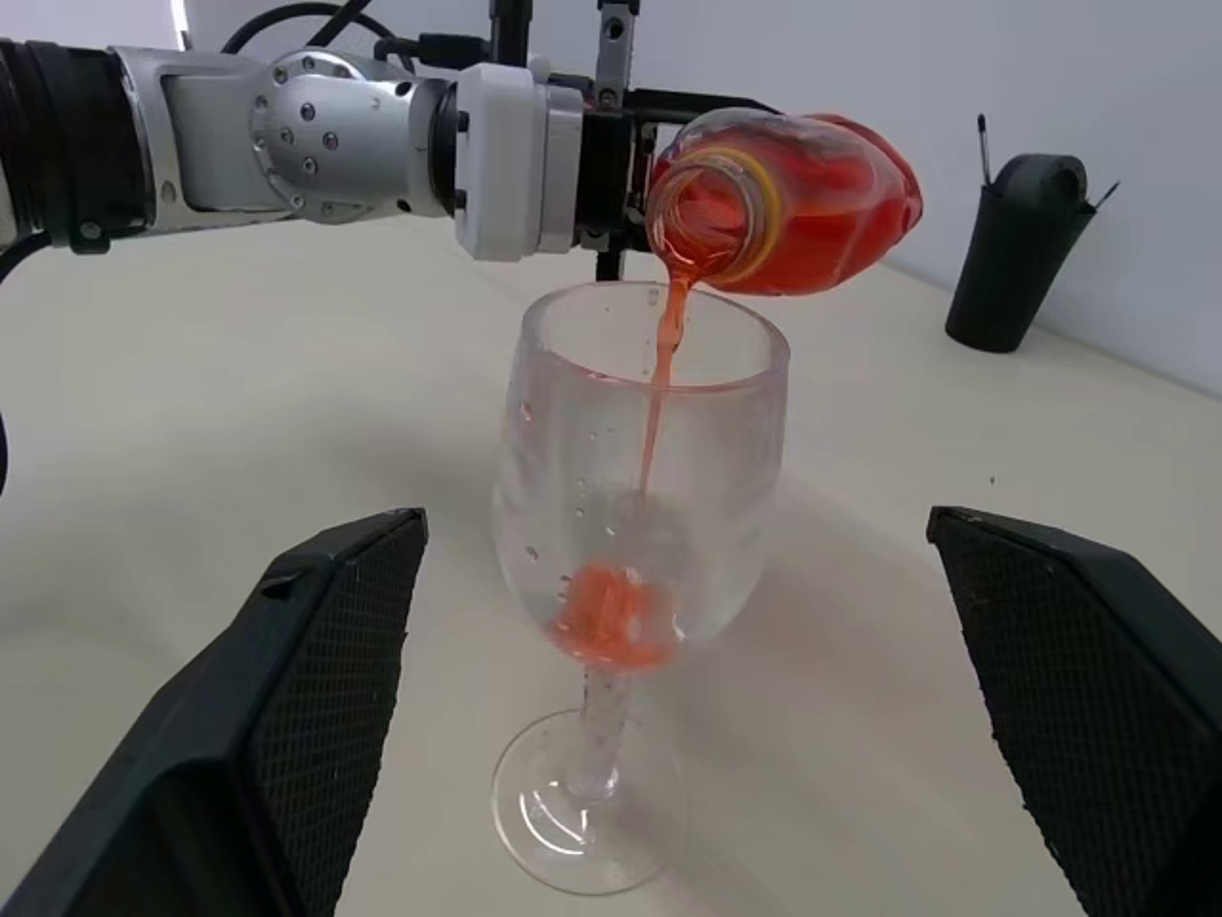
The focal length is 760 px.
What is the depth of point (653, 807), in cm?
26.7
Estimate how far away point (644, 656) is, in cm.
18.9
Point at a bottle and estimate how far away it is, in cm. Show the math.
Position in the image: (774, 205)
Endpoints: (778, 293), (790, 118)
Apparent size = √((790 - 778)² + (293 - 118)²) = 175 px
Physical size ≈ 4.6 cm
Distance = focal length × physical size / apparent size = 760 × 4.6 / 175 = 20.0 cm
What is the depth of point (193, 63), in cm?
26.1
